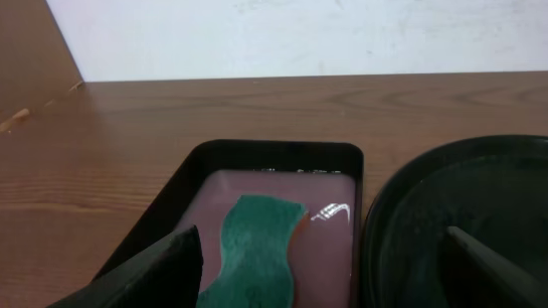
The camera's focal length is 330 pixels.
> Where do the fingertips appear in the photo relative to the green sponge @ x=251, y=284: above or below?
above
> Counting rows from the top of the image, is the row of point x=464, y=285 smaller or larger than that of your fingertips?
larger
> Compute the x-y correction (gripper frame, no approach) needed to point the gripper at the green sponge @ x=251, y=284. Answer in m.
0.049 m left; 0.132 m down
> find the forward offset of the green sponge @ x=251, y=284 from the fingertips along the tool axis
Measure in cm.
approx. 8.9 cm
